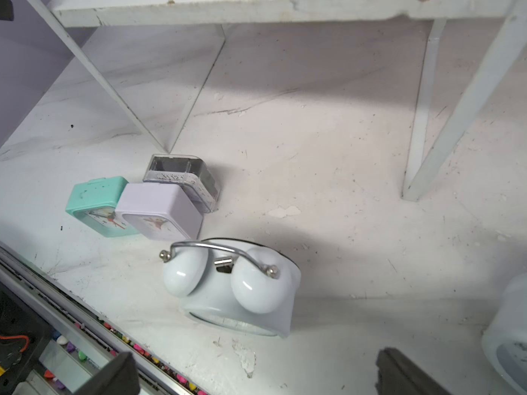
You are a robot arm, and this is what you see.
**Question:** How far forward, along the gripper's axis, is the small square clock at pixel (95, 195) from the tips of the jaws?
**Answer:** 17 centimeters.

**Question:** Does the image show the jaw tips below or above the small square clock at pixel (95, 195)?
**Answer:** Below.

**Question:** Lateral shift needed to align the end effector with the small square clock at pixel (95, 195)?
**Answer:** Left by 16 centimeters.

